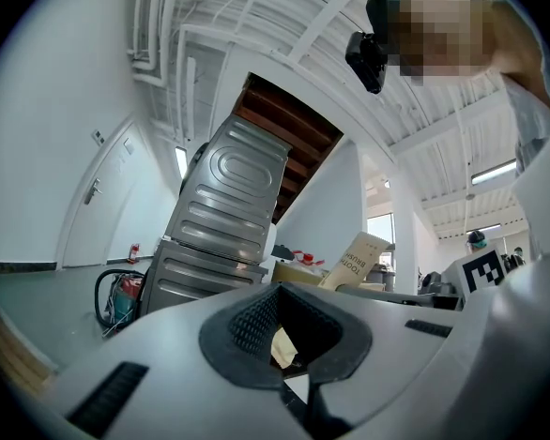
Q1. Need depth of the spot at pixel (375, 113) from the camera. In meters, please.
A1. 1.19 meters.

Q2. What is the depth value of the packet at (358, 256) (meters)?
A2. 0.17 meters.

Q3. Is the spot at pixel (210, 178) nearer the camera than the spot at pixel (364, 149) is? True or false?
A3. True.

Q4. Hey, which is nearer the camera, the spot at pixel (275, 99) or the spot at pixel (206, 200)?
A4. The spot at pixel (206, 200).

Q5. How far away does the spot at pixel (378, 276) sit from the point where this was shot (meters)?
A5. 1.23 meters.

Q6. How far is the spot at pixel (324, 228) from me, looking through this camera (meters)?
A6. 1.55 meters.

